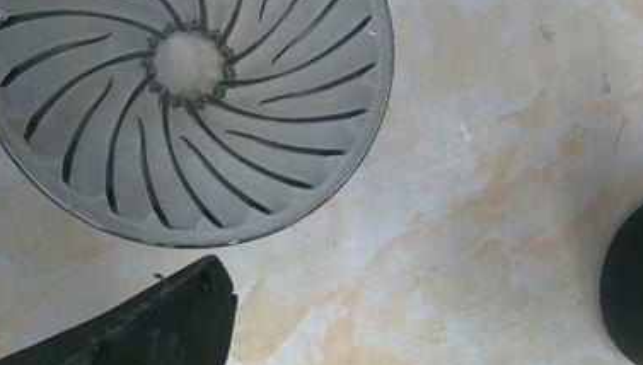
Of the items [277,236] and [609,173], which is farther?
[609,173]

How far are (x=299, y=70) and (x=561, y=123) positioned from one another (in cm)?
14.0

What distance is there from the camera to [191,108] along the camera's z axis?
0.886ft

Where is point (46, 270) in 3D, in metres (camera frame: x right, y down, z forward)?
(-0.097, 0.032, 0.285)

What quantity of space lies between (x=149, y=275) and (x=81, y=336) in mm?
186

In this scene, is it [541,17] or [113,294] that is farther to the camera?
[541,17]

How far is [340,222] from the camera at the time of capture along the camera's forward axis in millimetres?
306

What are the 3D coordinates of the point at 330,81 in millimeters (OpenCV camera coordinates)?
(3, -32, 234)

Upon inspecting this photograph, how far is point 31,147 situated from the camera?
202 millimetres

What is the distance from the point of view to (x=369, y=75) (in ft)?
0.723

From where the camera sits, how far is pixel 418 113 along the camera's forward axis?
30.9 cm

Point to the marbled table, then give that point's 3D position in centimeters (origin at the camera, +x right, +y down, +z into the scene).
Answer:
(529, 29), at (9.2, -6.8, 31.7)

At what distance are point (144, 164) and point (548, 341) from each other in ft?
0.661

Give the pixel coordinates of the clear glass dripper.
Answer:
[181,45]

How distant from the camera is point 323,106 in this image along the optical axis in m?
0.233

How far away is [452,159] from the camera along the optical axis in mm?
314

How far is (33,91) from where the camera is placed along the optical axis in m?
0.209

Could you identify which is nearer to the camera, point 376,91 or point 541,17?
point 376,91

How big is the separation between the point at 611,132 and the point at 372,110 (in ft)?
0.536
